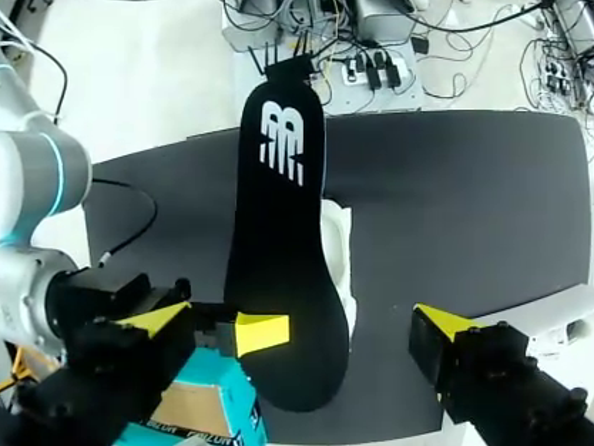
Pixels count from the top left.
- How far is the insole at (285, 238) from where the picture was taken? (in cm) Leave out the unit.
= 19.7
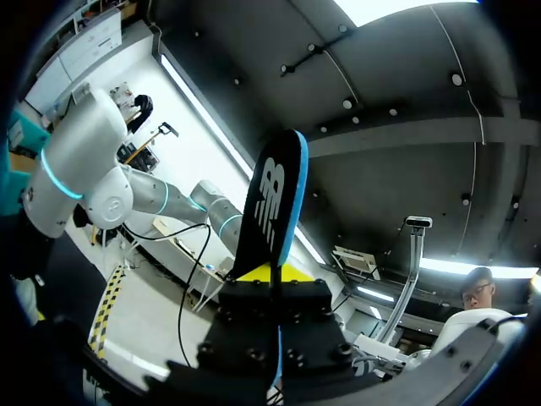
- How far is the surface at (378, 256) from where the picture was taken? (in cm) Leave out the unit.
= 331.9
